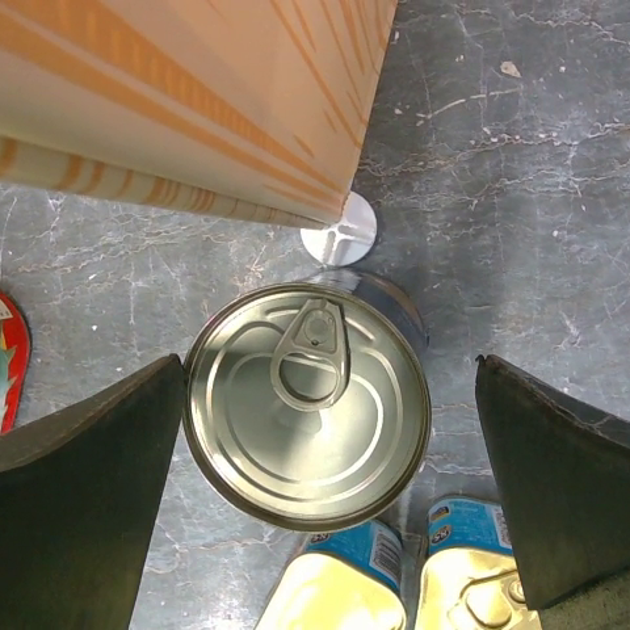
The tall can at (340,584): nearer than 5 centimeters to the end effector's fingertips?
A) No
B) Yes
A
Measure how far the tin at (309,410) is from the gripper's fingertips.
1.2 centimeters.
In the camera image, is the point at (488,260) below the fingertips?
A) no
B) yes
A
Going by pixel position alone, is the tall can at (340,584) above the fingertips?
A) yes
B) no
B
